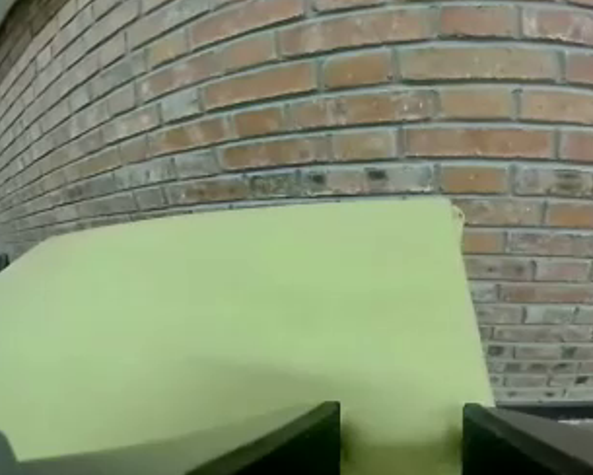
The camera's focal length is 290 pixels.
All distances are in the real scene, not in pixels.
dist the spot at (210, 187) to the spot at (475, 78) - 54.6 cm
distance camera to the spot at (214, 178) - 64.7 cm
closest between the spot at (457, 205) and the spot at (438, 22) - the spot at (438, 22)
